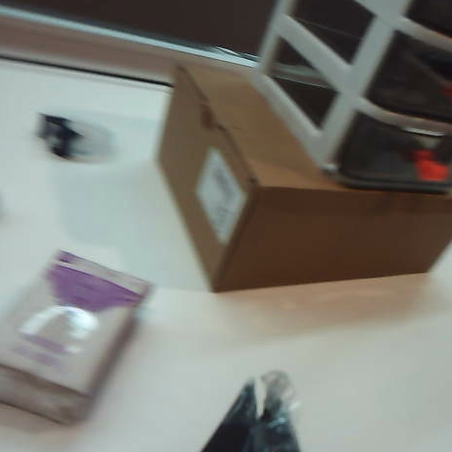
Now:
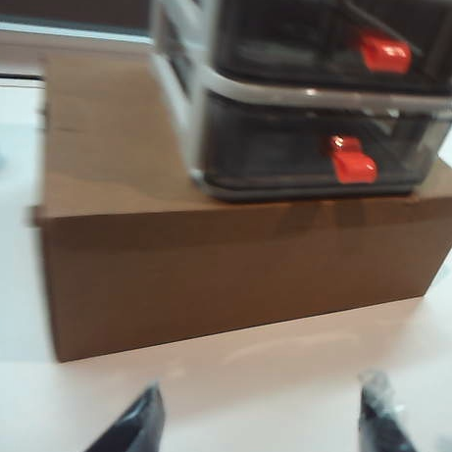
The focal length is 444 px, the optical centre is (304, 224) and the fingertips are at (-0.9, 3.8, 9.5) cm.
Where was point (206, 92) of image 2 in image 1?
[356, 113]
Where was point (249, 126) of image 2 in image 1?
[374, 138]
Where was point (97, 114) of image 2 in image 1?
[244, 117]
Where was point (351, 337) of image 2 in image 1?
[388, 294]
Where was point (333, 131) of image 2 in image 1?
[417, 145]
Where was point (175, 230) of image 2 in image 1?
[319, 203]
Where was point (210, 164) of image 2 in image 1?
[344, 160]
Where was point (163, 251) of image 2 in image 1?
[307, 217]
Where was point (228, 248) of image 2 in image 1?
[341, 220]
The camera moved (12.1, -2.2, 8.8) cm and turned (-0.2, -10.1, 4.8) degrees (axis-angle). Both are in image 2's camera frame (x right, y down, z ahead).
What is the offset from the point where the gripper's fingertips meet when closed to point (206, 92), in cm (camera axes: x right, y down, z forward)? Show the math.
Same point in image 1: (356, 113)
Lens distortion: small
Without the rotation = (356, 113) rotated by (0.2, 10.1, -4.8) degrees = (428, 100)
Parallax in x = 428 − 206 = 222 px
Pixels from centre = 428 − 304 = 124 px
Depth = (focal length × move right − pixels from centre × move ahead) / parallax = (444 × 12.1 − 124 × 8.8) / 222 = (5372.4 − 1091.2) / 222 = 4281.2 / 222 = 19.3 cm
Right of the camera = (x − centre x) × depth / focal length = (206 − 304) × 19.3 / 444 = -4.3 cm
Down from the camera = (y − centre y) × depth / focal length = (92 − 224) × 19.3 / 444 = -5.7 cm
From the fingertips = (right, down, depth) − fingertips = (-4.3, -5.7, 19.3) − (-0.9, 3.8, 9.5) = (-3.4, -9.5, 9.8) cm
Between the fingers? no
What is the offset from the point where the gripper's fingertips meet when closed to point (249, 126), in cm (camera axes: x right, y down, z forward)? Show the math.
Same point in image 1: (374, 138)
Lens distortion: small
Without the rotation = (374, 138) rotated by (0.2, 10.1, -4.8) degrees = (449, 123)
Parallax in x = 449 − 249 = 200 px
Pixels from centre = 449 − 304 = 145 px
Depth = (focal length × move right − pixels from centre × move ahead) / parallax = (444 × 12.1 − 145 × 8.8) / 200 = (5372.4 − 1276) / 200 = 4096.4 / 200 = 20.5 cm
Right of the camera = (x − centre x) × depth / focal length = (249 − 304) × 20.5 / 444 = -2.5 cm
Down from the camera = (y − centre y) × depth / focal length = (126 − 224) × 20.5 / 444 = -4.5 cm
From the fingertips = (right, down, depth) − fingertips = (-2.5, -4.5, 20.5) − (-0.9, 3.8, 9.5) = (-1.6, -8.3, 11.0) cm
Between the fingers? no
